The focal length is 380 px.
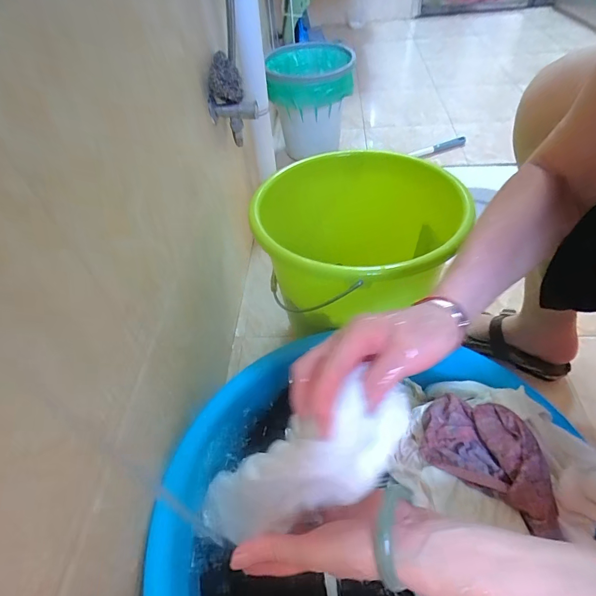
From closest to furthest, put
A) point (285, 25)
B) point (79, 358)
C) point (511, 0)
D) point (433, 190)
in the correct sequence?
point (79, 358) < point (433, 190) < point (285, 25) < point (511, 0)

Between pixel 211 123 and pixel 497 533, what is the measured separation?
0.671 m

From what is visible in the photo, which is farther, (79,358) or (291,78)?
(291,78)

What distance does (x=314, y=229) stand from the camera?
2.159ft

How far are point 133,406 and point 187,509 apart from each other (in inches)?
5.69

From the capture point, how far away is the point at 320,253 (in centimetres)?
68.3

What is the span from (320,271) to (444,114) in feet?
3.699

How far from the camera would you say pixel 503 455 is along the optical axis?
0.385 m

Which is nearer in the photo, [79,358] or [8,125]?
[8,125]

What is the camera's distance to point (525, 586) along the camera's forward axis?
0.232 metres

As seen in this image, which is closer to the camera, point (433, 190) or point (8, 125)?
point (8, 125)

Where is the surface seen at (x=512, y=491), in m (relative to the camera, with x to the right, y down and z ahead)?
(0.205, 0.185, 0.368)

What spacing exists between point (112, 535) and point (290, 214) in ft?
1.586

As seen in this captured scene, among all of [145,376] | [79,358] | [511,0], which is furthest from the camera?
[511,0]

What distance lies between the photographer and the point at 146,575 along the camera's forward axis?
390mm

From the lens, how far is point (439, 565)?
254 mm

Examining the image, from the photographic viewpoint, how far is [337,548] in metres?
0.281

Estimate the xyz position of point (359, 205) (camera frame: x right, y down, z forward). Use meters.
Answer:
(0.105, -0.156, 0.652)

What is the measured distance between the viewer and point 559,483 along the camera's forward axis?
1.246 feet

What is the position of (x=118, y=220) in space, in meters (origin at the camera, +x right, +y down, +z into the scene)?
(-0.172, -0.074, 0.369)

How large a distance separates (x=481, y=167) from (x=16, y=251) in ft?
3.926

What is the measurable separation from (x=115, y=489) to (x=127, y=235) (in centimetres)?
24.5

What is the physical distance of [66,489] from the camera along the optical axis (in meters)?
0.297
